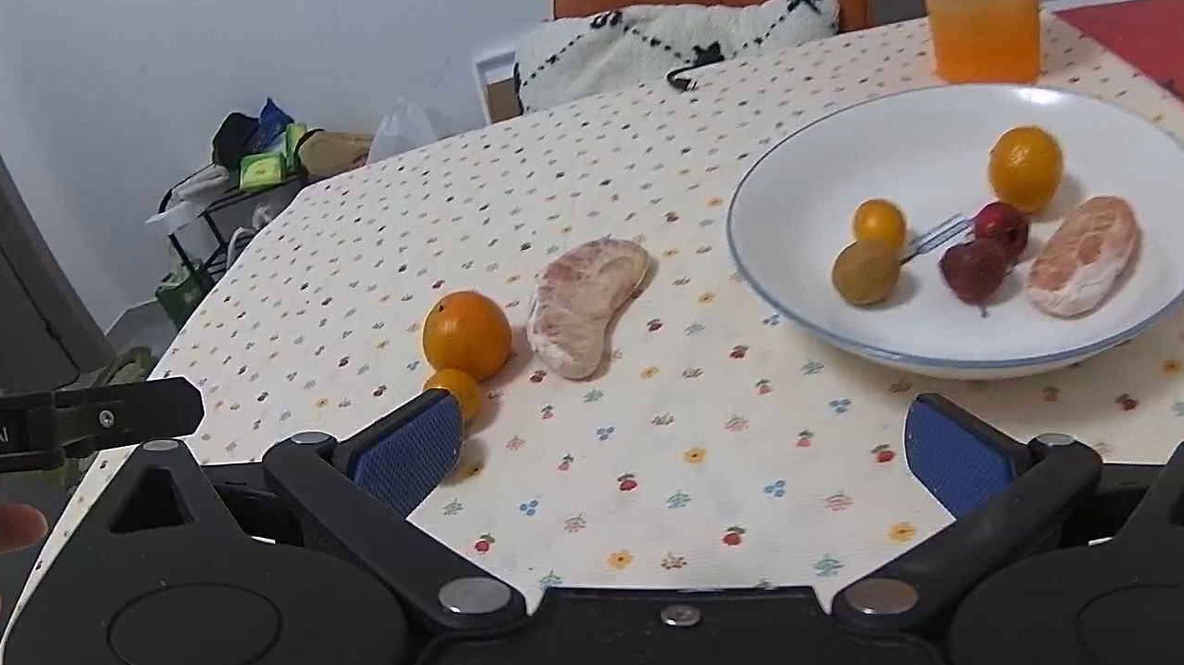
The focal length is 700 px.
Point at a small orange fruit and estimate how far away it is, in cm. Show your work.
Position in the image: (877, 223)
Edge pixels: (854, 213), (907, 234)
Size in pixels = sqrt((907 - 854)^2 + (234 - 213)^2) = 57 px
Physical size: about 2.5 cm
Depth = focal length * physical size / size in pixels = 700 * 2.5 / 57 = 30.7 cm
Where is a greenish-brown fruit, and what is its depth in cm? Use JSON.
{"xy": [863, 272], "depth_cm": 26.6}
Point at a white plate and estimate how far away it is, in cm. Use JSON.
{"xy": [810, 184], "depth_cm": 33.4}
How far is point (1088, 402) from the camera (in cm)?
20.7
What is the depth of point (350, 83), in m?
1.815
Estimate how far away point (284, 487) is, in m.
0.072
